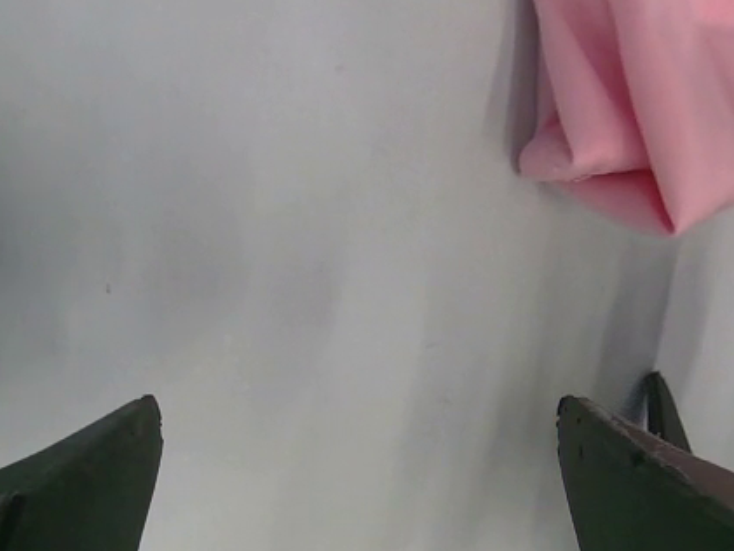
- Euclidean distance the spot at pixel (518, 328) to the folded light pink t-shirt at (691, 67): 11.1 centimetres
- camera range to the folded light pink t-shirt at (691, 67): 23.7 centimetres
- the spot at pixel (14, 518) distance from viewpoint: 8.5 centimetres
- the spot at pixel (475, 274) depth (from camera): 25.3 centimetres
